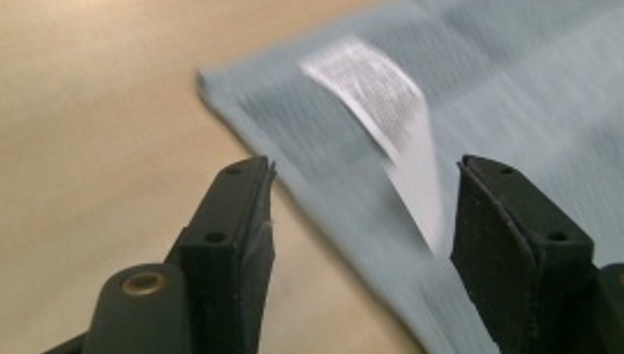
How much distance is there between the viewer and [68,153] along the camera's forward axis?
0.148 m

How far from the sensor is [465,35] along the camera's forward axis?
22.2 cm

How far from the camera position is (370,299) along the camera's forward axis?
14.7cm

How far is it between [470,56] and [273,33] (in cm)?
8.6

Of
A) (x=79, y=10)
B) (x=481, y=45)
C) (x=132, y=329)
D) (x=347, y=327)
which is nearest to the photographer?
(x=132, y=329)

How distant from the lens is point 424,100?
193mm

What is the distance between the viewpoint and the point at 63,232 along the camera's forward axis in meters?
0.136

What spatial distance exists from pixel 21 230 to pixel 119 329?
0.299 feet

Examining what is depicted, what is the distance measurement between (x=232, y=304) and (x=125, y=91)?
0.113 m

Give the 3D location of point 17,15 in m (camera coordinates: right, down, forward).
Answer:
(-0.101, -0.055, 0.170)

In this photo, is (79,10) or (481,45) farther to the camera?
(481,45)

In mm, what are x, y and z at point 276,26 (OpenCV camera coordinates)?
(-14, -59, 197)

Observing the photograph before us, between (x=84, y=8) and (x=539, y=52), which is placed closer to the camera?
(x=84, y=8)

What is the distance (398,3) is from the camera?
223mm

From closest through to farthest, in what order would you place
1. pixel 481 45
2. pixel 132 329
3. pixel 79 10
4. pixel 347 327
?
pixel 132 329
pixel 347 327
pixel 79 10
pixel 481 45

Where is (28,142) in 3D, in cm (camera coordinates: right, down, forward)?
(-8.3, -1.0, 14.7)

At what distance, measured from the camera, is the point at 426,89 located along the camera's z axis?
7.84 inches

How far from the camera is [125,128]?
0.157 metres

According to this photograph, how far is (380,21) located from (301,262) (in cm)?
11.7

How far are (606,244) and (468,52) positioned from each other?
0.095m

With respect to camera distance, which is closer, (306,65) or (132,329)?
(132,329)

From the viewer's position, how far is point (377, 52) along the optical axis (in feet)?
0.665
